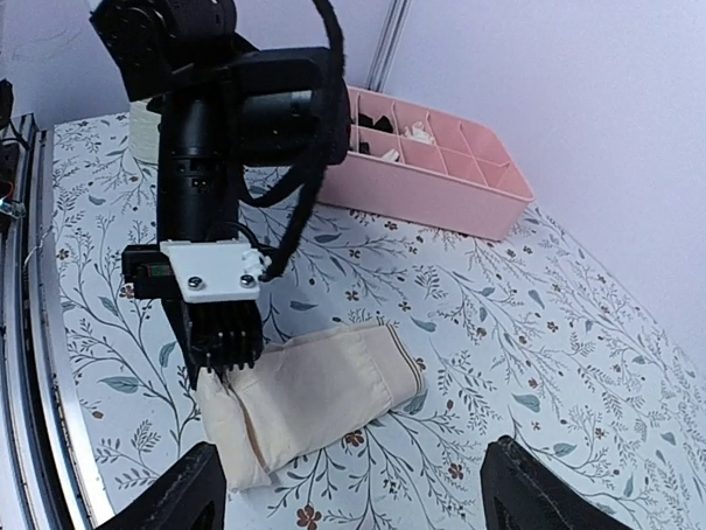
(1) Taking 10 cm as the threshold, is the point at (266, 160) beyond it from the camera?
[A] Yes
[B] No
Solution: [A] Yes
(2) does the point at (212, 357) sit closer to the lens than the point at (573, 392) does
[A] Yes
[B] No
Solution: [A] Yes
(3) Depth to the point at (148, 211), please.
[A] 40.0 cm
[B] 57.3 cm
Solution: [A] 40.0 cm
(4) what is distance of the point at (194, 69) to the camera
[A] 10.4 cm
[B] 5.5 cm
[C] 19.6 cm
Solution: [C] 19.6 cm
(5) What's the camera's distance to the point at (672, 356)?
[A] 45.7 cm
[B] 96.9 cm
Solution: [A] 45.7 cm
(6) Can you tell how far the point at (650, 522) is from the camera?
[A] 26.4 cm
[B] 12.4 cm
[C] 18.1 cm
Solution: [A] 26.4 cm
